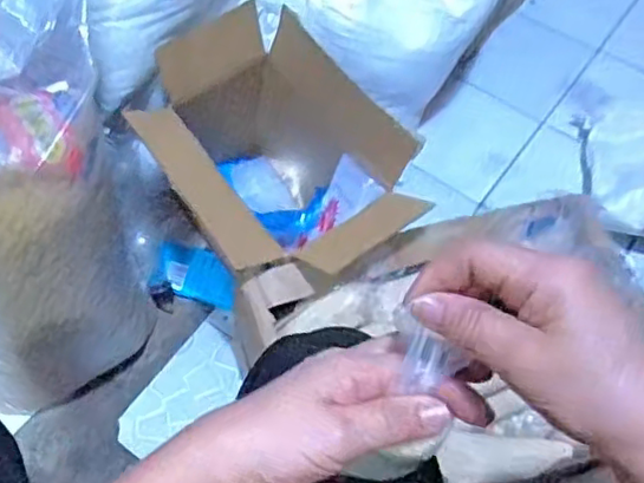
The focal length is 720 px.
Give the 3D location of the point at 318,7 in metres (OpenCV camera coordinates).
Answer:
(-0.009, -0.312, 0.987)

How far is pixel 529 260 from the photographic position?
0.318 meters

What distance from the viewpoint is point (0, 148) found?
0.624 meters

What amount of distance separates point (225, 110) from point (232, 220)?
0.677 ft

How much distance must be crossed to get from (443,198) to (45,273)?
1.972ft

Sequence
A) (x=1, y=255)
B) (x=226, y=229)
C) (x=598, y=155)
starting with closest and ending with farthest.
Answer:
(x=1, y=255), (x=226, y=229), (x=598, y=155)

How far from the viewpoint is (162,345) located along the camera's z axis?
0.945 m

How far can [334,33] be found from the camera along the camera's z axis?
96.2cm

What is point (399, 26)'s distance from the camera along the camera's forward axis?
98.2cm

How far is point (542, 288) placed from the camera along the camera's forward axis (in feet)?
1.023

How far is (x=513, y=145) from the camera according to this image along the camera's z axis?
1.165m

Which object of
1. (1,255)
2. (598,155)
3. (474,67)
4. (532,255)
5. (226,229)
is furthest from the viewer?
(474,67)

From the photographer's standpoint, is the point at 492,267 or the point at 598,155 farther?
the point at 598,155

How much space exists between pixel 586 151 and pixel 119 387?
30.19 inches

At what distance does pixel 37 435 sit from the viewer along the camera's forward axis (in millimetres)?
861

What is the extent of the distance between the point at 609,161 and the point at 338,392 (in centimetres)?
89.7

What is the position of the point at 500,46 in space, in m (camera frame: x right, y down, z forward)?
(0.290, -0.325, 1.288)

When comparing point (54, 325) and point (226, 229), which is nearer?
point (54, 325)

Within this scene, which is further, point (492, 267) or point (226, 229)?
point (226, 229)

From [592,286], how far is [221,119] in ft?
2.535

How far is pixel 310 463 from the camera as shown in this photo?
34.0 cm

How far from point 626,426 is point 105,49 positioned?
654mm

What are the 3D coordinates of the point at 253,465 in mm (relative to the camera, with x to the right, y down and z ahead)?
(-33, 106, 335)
